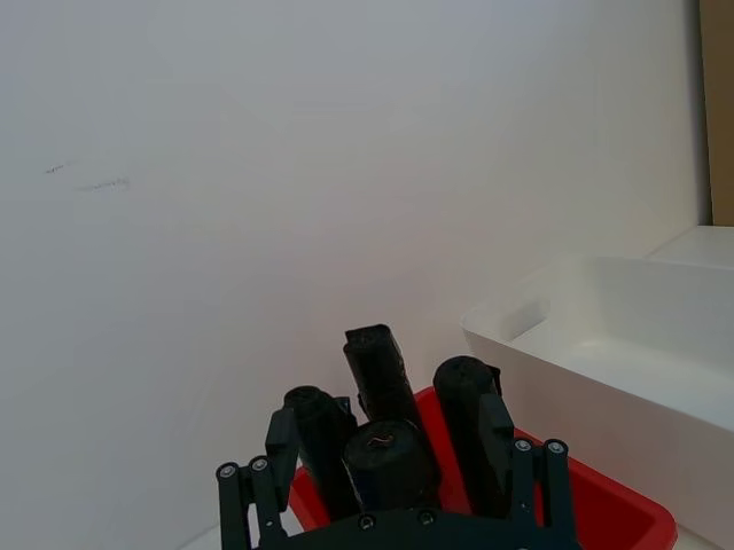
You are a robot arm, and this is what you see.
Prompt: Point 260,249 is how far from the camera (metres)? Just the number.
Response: 0.443

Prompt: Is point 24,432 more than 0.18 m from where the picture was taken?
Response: Yes

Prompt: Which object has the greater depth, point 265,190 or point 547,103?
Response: point 547,103

